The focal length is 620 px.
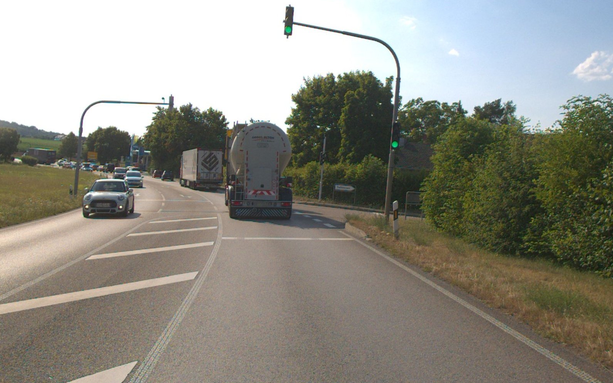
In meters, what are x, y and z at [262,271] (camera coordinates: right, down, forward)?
(-0.74, 1.30, 10.59)

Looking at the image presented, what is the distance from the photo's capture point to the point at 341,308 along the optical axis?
7638 millimetres

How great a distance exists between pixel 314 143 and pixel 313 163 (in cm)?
538

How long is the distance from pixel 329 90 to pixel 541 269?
44752 mm

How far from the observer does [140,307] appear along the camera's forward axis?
755 cm

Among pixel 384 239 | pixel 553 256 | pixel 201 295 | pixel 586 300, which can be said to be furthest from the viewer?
pixel 384 239

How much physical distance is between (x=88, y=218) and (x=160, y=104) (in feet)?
46.3

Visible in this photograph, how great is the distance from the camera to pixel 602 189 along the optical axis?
11.1 metres

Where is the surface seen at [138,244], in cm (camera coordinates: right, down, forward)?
(-397, 118, 1469)

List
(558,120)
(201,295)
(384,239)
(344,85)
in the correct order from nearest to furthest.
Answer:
(201,295) < (558,120) < (384,239) < (344,85)

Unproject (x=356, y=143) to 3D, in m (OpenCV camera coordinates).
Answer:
(4.01, -3.73, 50.40)

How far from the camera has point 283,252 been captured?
13525 mm

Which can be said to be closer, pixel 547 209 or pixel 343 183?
pixel 547 209

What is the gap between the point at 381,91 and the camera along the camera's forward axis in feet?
161

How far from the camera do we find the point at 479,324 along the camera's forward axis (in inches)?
276

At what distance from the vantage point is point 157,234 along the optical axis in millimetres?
17280

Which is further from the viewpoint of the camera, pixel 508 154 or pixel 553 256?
pixel 508 154

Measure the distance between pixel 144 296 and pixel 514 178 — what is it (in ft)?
31.8

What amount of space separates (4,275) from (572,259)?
1013cm

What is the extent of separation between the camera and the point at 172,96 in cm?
3611

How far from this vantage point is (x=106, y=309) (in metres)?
7.21

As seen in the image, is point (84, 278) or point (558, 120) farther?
point (558, 120)

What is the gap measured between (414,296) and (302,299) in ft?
5.11
